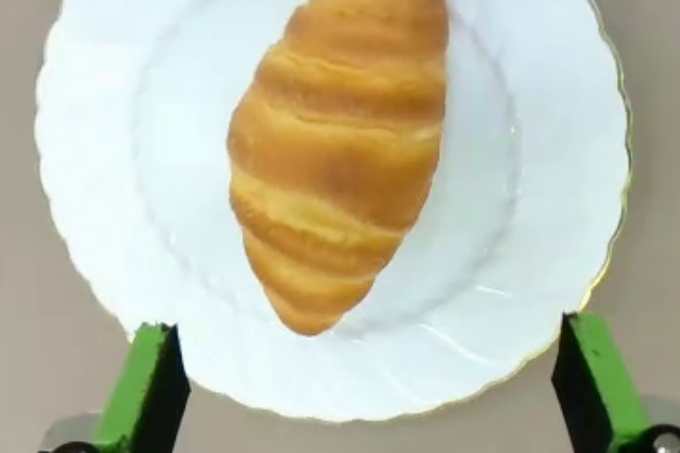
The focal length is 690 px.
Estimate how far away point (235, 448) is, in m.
0.31
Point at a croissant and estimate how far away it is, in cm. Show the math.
Position in the image: (334, 133)
Opposite edges: (254, 80), (432, 173)
Size in the image = sqrt((432 - 254)**2 + (173 - 80)**2) = 201 px
Physical size ~ 6.3 cm
Distance = focal length * physical size / size in the image = 690 * 6.3 / 201 = 21.6 cm
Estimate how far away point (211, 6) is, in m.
0.23
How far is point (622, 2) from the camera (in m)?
0.22
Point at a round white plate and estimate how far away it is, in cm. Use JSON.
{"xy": [175, 6], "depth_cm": 23.3}
